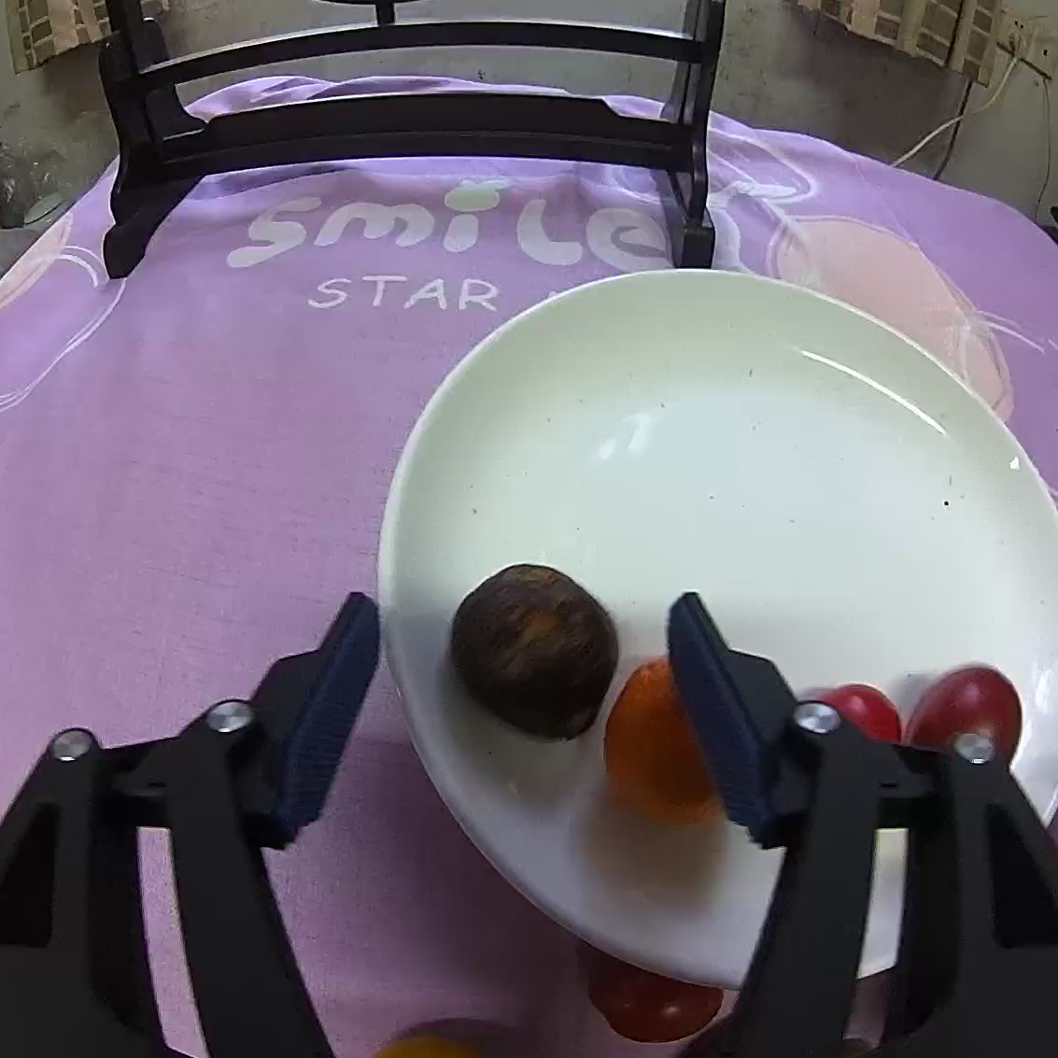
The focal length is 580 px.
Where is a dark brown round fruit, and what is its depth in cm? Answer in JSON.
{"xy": [532, 646], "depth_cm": 12.7}
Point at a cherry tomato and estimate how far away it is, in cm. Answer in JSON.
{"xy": [865, 705], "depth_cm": 11.9}
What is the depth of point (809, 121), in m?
0.776
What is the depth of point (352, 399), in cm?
21.3
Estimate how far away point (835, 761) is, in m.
0.063
